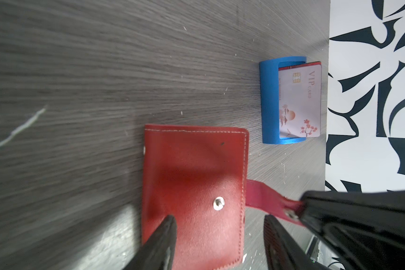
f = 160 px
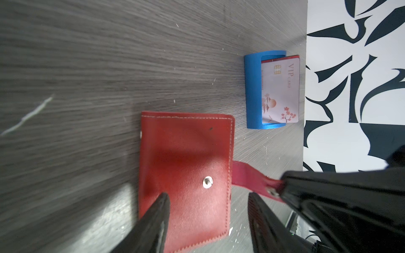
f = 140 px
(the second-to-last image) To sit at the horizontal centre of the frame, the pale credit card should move left.
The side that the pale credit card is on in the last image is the right.
